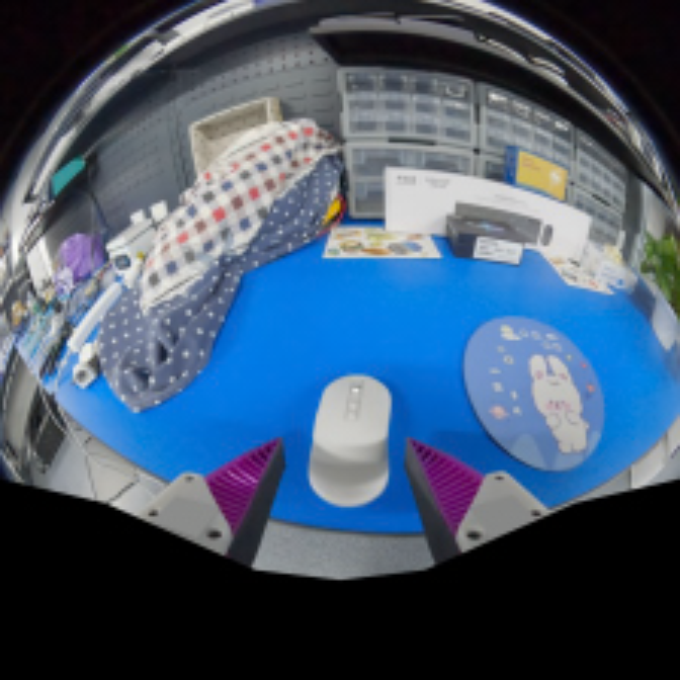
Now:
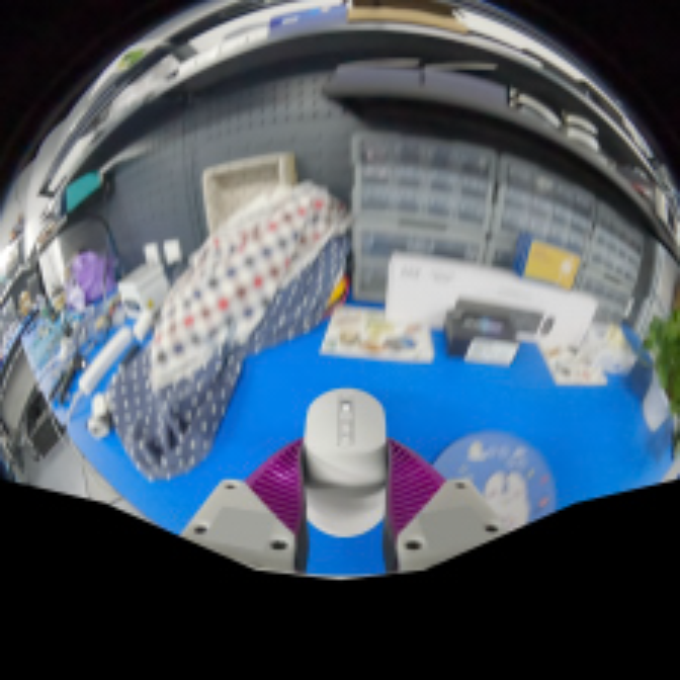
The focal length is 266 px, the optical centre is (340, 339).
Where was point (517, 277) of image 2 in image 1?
[510, 185]
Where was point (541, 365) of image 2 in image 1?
[548, 269]
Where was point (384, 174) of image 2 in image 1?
[370, 100]
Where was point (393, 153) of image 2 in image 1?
[377, 82]
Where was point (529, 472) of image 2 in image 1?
[567, 357]
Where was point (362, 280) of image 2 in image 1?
[358, 198]
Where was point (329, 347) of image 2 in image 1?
[332, 254]
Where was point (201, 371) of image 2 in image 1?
[197, 285]
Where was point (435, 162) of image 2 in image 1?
[417, 88]
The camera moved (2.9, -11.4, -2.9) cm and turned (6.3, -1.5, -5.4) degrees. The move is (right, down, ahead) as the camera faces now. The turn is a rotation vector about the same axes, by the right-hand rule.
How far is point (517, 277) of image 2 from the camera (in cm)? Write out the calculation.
Same point in image 1: (510, 185)
Lens distortion: too large to triangulate
Depth by eye ≈ 44.3 cm
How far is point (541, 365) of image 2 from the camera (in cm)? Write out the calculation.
Same point in image 1: (548, 269)
Lens distortion: too large to triangulate
Depth by eye ≈ 43.8 cm
